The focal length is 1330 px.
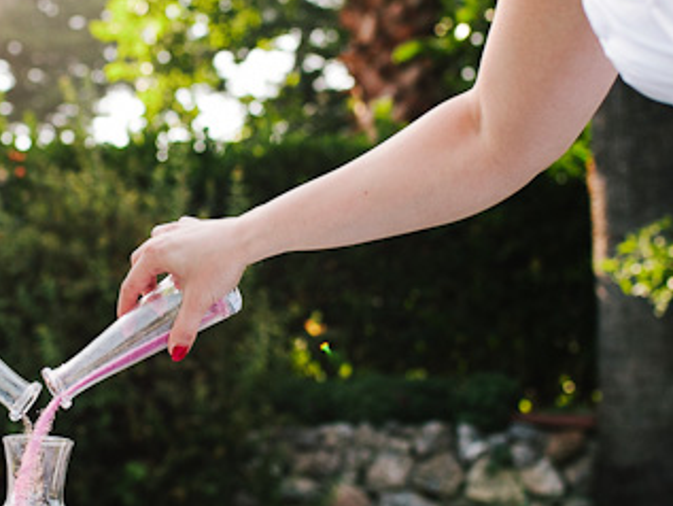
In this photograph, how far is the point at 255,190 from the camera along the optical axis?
766 cm

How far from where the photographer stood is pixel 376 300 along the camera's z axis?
300 inches

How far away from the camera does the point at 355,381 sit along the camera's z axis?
6.90 metres

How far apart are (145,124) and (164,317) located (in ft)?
17.8

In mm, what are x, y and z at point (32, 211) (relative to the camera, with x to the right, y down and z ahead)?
(-1388, -186, 6000)

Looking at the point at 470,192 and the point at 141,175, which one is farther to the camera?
the point at 141,175

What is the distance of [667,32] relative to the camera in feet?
3.86

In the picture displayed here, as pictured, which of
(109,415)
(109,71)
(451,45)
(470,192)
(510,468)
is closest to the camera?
(470,192)

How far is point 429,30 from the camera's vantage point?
8.92 metres

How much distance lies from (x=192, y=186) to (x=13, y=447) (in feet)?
17.7

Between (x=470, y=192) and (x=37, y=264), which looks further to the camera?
(x=37, y=264)

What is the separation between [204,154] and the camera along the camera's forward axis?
295 inches

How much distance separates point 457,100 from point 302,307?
5703 mm

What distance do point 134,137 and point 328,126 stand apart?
7.32 m

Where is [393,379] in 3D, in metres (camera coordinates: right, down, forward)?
(0.28, 0.64, 6.94)

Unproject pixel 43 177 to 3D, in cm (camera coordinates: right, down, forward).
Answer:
(-141, -36, 631)

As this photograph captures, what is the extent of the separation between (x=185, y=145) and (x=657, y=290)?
106 inches

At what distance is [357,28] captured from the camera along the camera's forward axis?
898 centimetres

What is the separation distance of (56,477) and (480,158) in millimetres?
880

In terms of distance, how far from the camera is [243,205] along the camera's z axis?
7066 millimetres

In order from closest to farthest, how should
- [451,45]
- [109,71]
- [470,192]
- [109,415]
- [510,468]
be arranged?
[470,192] → [109,415] → [510,468] → [451,45] → [109,71]

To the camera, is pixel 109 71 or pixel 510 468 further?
pixel 109 71

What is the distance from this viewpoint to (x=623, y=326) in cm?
625
